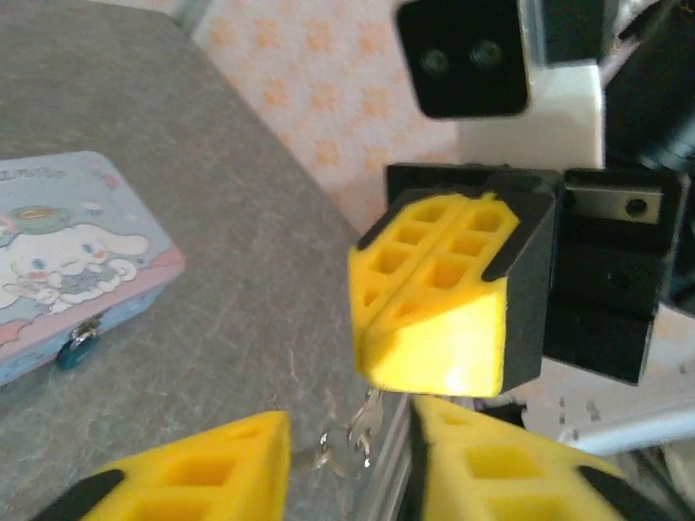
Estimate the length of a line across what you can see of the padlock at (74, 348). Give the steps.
Real size ≈ 4.8 cm
Edge pixels: (57, 367), (99, 321)
Size in pixels = √((99 − 57)² + (367 − 321)²) = 62 px
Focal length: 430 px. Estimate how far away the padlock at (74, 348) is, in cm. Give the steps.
Depth = focal length × real size ÷ size in pixels = 430 × 4.8 ÷ 62 = 33.3 cm
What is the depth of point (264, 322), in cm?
48.4
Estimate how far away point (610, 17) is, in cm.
11.6
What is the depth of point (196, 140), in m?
0.585
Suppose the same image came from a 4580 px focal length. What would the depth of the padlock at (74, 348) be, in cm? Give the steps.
Depth = focal length × real size ÷ size in pixels = 4580 × 4.8 ÷ 62 = 354.6 cm
